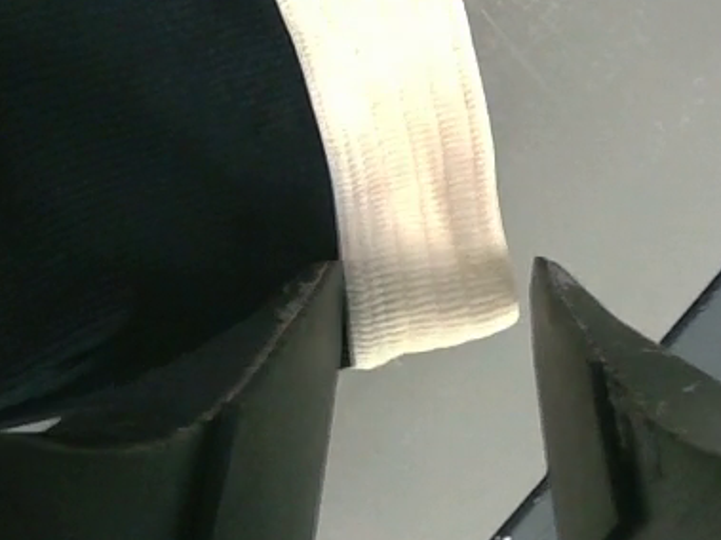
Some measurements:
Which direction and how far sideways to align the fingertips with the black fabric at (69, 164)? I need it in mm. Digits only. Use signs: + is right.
-69
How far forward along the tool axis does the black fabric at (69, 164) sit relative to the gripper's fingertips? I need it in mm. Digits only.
12
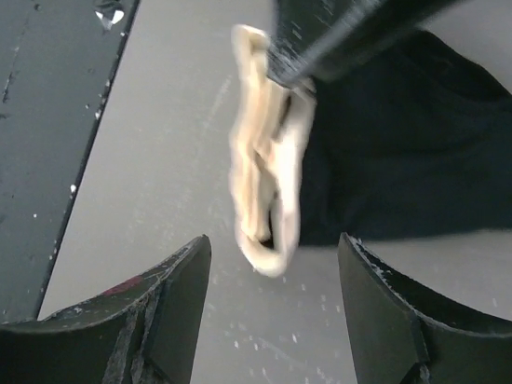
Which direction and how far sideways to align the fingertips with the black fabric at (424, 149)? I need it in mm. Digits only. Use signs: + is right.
94
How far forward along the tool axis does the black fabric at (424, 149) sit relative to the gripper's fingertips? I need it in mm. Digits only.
91
